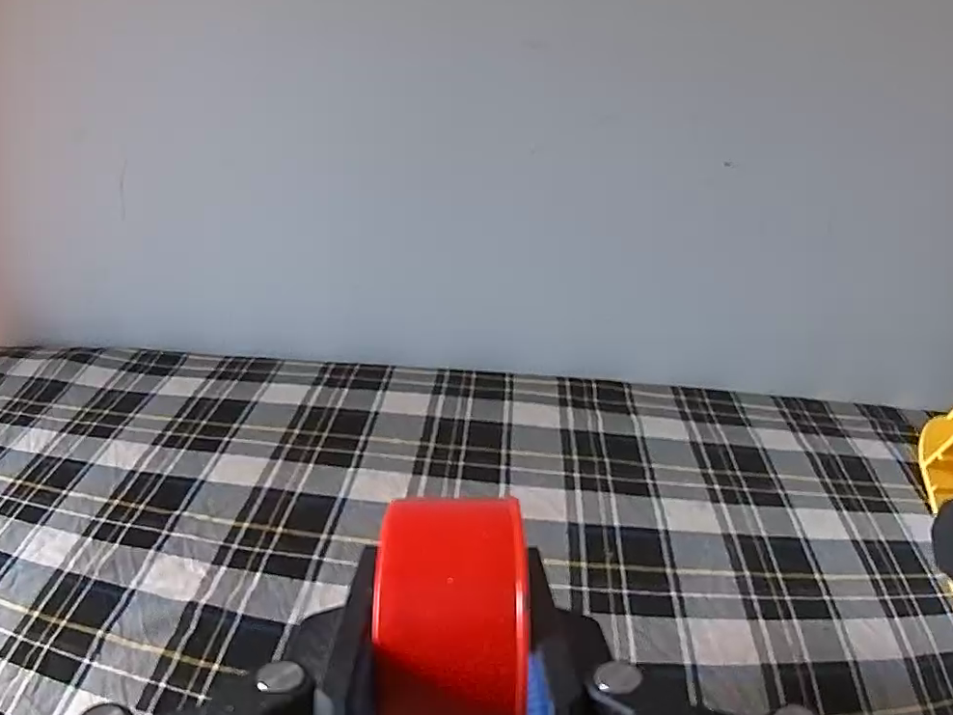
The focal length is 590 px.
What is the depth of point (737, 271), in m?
0.300
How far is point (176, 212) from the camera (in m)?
0.316
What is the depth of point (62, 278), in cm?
34.3
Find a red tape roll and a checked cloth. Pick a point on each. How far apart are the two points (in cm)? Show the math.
Red tape roll: at (448, 618), depth ≈ 9.4 cm
Checked cloth: at (89, 526), depth ≈ 21.9 cm
Gap across the image ≈ 15.6 cm
Depth gap = 21.9 - 9.4 = 12.5 cm
Distance = √(gap across the image² + depth gap²) = √(15.6² + 12.5²) = 20.0 cm
